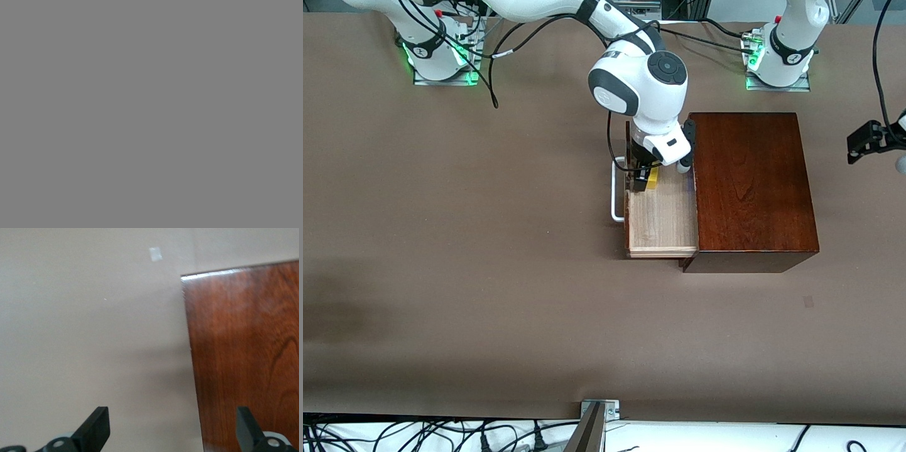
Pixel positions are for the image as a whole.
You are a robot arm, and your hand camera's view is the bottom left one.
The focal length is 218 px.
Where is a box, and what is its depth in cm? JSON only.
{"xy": [266, 360], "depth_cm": 34.2}
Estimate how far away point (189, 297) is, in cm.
32.7
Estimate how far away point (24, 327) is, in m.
0.560
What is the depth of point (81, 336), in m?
0.558
